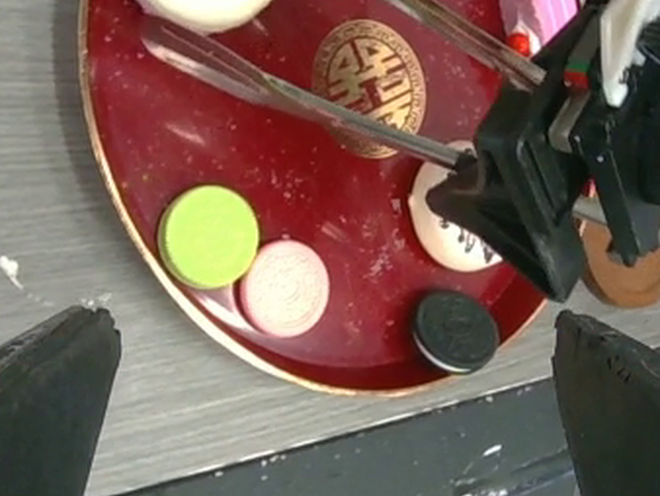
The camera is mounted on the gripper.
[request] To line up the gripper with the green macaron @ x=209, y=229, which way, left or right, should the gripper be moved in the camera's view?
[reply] left
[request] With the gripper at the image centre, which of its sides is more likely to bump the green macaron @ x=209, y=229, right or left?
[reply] left
